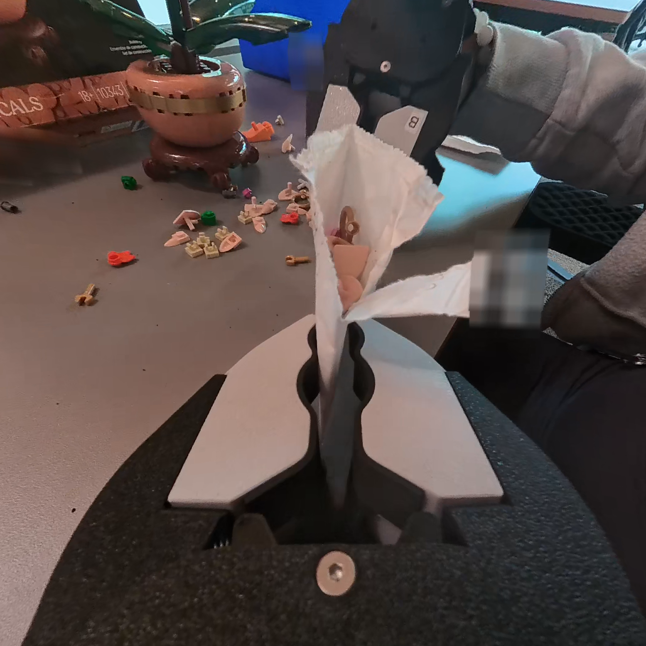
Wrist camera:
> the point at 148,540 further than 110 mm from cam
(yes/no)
No.
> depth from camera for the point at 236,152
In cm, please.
28.2 cm.
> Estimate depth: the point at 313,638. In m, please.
0.041 m.
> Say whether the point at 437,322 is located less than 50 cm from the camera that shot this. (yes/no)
Yes.
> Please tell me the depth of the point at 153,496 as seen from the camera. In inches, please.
2.5 in.
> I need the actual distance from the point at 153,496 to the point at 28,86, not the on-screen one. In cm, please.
33.2 cm.
